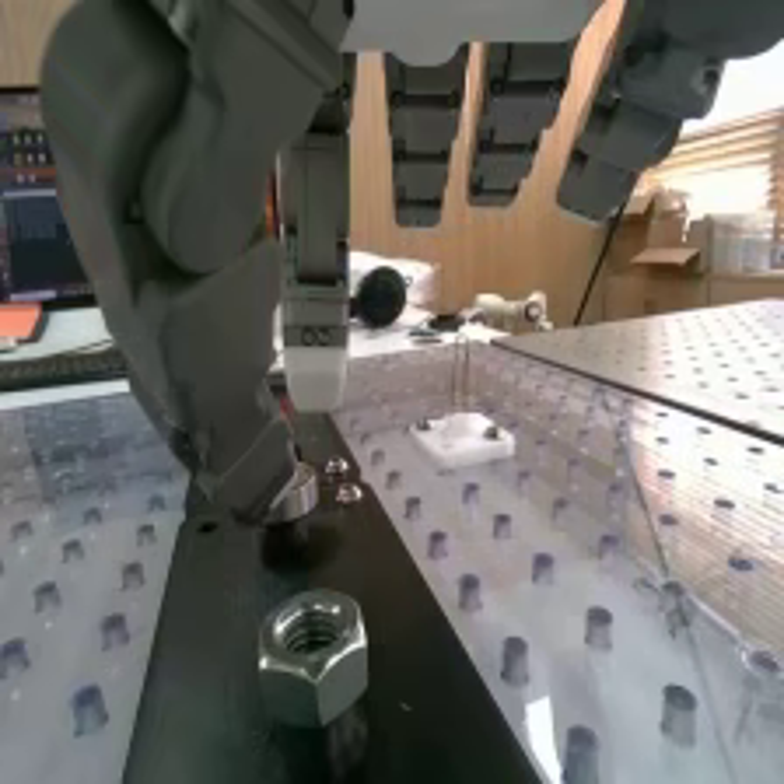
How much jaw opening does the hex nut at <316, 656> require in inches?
0.7 inches
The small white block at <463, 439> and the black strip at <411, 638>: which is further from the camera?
the small white block
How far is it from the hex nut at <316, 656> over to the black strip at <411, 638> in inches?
1.4 inches
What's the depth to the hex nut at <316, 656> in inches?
3.1 inches
